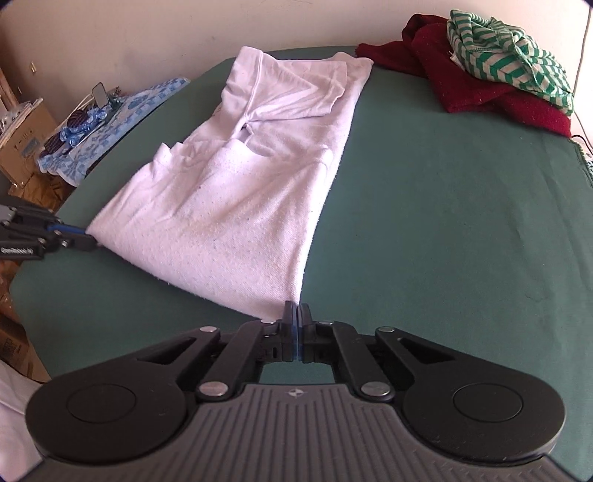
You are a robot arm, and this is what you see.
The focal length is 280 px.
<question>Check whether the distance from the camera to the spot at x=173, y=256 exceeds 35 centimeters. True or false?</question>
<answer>False</answer>
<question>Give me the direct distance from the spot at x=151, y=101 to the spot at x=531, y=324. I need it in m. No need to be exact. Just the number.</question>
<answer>0.86</answer>
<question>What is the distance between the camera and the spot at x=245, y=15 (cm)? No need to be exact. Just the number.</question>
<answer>51</answer>
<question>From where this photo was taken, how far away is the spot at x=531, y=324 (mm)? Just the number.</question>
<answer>152</answer>
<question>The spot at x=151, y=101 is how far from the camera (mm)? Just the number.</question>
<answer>601</answer>
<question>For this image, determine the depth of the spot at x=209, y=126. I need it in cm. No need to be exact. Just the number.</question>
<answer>34</answer>
